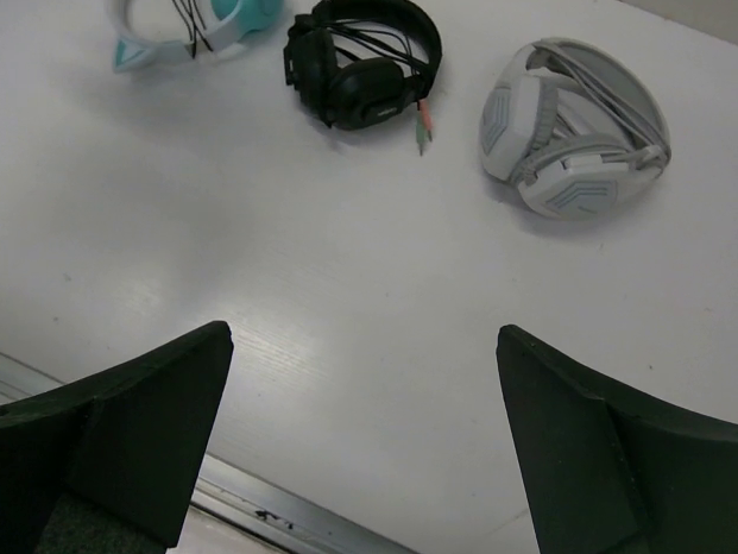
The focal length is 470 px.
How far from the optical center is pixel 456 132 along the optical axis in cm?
52.0

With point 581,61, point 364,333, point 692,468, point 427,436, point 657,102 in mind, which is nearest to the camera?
point 692,468

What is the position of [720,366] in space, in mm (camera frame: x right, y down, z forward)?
(348, 89, 448)

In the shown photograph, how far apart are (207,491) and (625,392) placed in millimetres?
393

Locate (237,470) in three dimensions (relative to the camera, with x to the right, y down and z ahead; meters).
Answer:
(-0.113, 0.166, 0.401)

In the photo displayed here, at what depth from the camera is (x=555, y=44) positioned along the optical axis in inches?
19.11

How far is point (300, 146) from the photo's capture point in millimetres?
504

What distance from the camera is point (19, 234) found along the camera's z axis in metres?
0.458

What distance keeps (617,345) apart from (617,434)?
430mm

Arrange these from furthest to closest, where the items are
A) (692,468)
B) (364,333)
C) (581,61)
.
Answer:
(581,61) → (364,333) → (692,468)

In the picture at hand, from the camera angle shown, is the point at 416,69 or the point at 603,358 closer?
the point at 603,358

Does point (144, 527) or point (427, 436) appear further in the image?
point (427, 436)

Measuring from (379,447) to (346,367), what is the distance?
7.6 centimetres

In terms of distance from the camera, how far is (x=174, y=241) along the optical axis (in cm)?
46.3

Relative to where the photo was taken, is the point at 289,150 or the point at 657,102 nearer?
the point at 289,150

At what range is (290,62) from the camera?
1.593ft

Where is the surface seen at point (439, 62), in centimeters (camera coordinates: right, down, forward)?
(7.6, -23.3, 50.2)

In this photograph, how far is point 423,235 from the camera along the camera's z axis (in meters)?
0.478

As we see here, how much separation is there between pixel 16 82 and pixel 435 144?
1.522 ft

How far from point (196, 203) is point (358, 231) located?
0.548ft

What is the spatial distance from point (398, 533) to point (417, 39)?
512 millimetres

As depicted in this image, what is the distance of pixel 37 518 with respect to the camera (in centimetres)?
6.9

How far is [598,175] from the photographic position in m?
0.405
